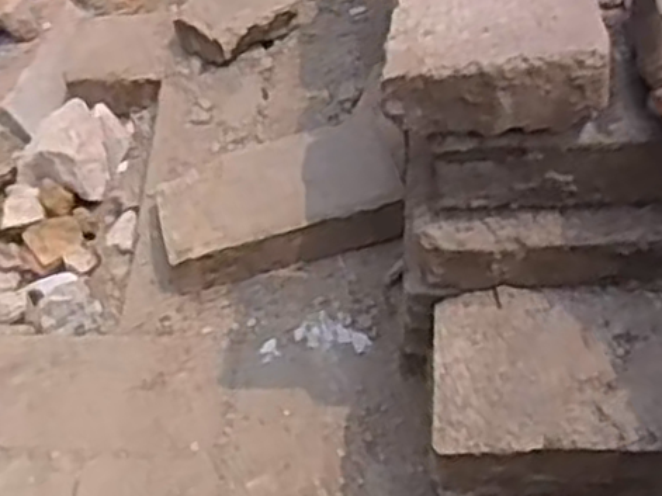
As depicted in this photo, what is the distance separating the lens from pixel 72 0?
117.1 cm

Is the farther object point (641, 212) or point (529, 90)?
point (641, 212)

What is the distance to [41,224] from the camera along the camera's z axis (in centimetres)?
100.9

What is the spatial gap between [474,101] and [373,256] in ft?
1.252

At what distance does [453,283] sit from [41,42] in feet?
2.278

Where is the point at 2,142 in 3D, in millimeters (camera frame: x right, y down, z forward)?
(-359, -117, 1075)

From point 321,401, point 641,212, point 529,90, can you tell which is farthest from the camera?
point 321,401

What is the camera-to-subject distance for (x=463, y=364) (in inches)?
23.45

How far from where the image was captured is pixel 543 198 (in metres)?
0.563

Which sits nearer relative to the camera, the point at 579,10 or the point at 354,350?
the point at 579,10

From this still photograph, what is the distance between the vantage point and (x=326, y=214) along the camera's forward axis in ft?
2.701

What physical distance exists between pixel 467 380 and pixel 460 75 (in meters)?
0.202

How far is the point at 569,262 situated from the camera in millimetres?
595

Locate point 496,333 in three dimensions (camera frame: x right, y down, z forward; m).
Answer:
(0.105, 0.054, 0.599)

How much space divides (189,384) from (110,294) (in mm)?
174

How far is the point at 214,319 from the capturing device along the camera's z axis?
83.9 centimetres

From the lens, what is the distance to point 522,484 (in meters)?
0.624

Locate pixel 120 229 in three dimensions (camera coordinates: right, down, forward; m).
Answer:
(-0.206, -0.019, 0.958)

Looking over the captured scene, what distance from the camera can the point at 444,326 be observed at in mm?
618

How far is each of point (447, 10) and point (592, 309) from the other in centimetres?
21.3

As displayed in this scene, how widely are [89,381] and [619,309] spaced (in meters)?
0.443

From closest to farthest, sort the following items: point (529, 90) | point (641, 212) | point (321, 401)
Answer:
point (529, 90)
point (641, 212)
point (321, 401)
